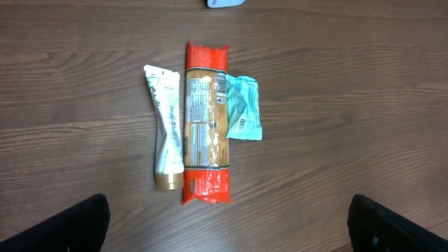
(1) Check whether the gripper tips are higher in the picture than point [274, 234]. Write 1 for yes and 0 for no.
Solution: 1.
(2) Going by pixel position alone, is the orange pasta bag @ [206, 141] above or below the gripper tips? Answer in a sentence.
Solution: The orange pasta bag @ [206, 141] appears above the gripper tips in the frame.
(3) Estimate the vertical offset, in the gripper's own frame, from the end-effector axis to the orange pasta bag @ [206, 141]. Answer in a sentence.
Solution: Go 12.9 centimeters down.
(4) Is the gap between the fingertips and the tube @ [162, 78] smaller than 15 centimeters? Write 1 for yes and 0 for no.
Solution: 0
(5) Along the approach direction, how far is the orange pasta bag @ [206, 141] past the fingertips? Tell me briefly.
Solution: About 28.2 centimeters along the axis.
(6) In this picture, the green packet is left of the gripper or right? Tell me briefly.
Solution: Looks like right.
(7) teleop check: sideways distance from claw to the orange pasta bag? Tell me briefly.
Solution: Close to 3.3 centimeters to the left.
